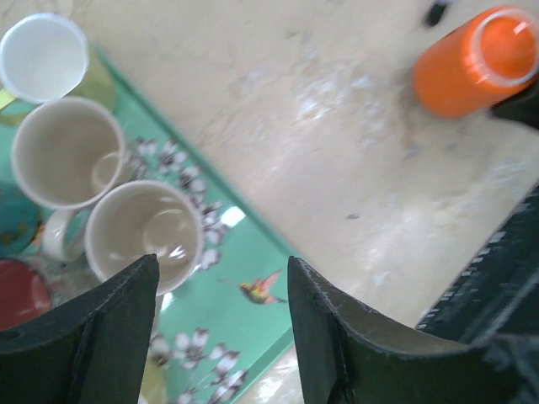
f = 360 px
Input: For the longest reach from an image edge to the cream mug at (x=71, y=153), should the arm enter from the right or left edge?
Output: Right
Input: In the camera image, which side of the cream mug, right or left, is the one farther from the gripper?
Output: Left
